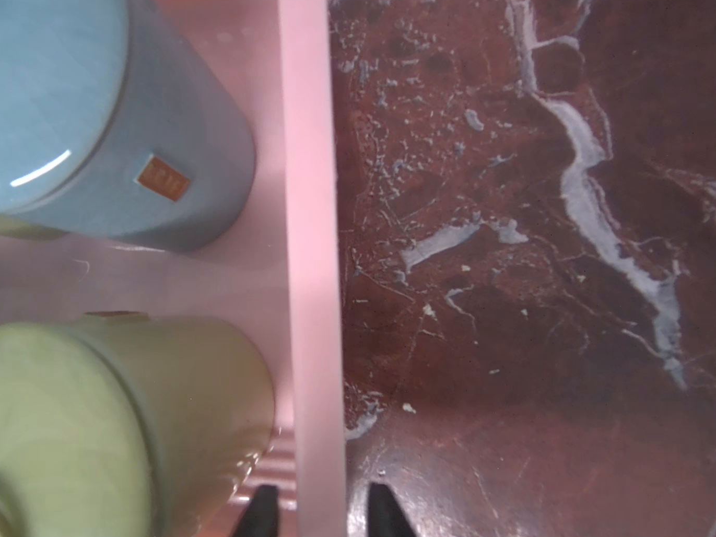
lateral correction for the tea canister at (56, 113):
left
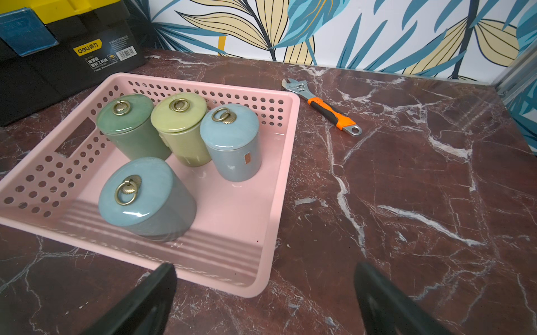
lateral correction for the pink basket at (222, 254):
left
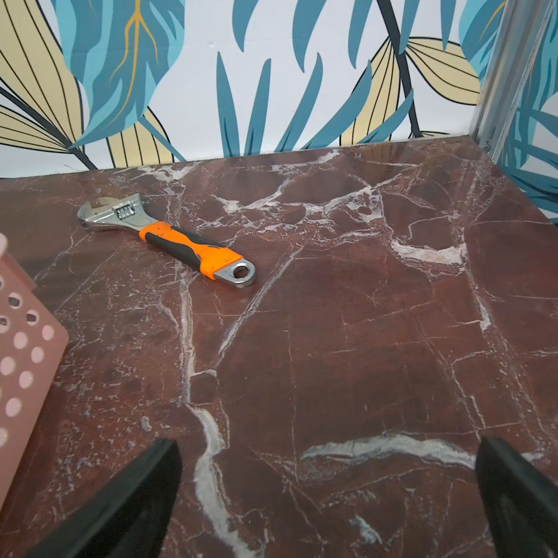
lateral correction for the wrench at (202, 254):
left
